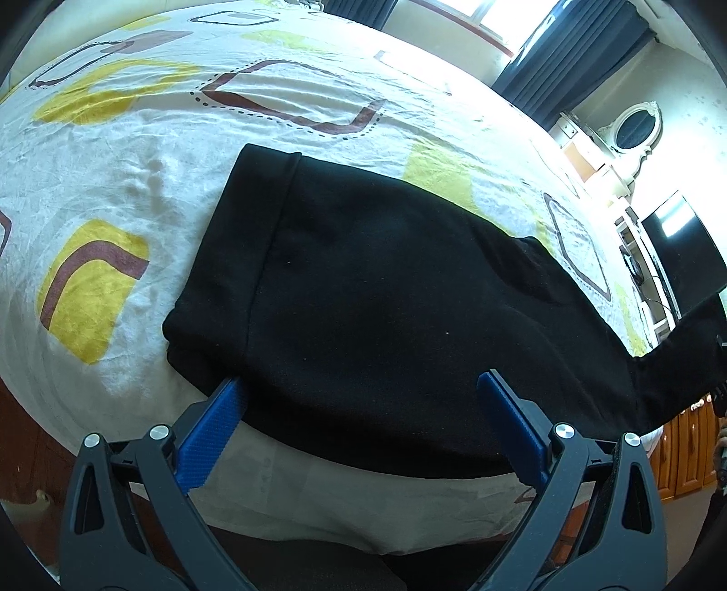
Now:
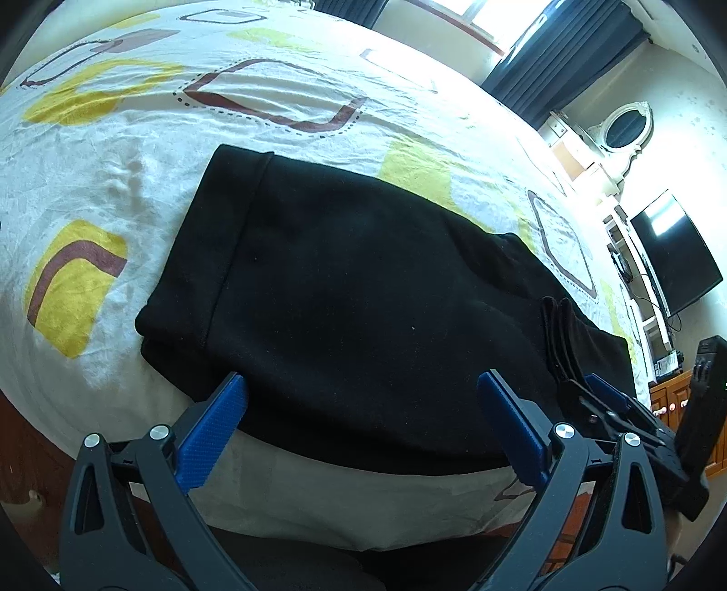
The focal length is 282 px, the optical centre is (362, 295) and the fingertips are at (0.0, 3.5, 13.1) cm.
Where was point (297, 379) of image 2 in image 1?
[334, 388]
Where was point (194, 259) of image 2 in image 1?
[224, 262]
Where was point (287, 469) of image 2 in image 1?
[321, 477]
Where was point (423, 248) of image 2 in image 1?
[452, 252]
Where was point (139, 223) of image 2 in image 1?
[161, 224]
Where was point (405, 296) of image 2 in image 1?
[437, 300]
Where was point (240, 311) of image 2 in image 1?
[276, 317]
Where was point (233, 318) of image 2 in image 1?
[269, 325]
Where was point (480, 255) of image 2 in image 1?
[505, 259]
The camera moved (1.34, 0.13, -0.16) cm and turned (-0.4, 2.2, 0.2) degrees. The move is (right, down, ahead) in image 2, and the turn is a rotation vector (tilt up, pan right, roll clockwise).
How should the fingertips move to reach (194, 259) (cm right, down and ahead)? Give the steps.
Match in image 1: (224, 262)
Lens distortion: too large to triangulate
Depth by eye ~ 12.8 cm
Right of the camera ~ -8.8 cm
Down from the camera ~ -1.8 cm
From the fingertips = (right, down, depth) - fingertips = (-8.8, -1.8, 12.8) - (0.0, 3.5, 13.1) = (-8.8, -5.3, -0.3) cm
Between the fingers? no
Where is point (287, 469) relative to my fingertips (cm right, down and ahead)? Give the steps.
Match in image 1: (321, 477)
Lens distortion: too large to triangulate
Depth by eye ~ 12.2 cm
Right of the camera ~ -3.9 cm
Down from the camera ~ 9.1 cm
From the fingertips = (right, down, depth) - fingertips = (-3.9, 9.1, 12.2) - (0.0, 3.5, 13.1) = (-3.9, 5.6, -0.9) cm
Between the fingers? no
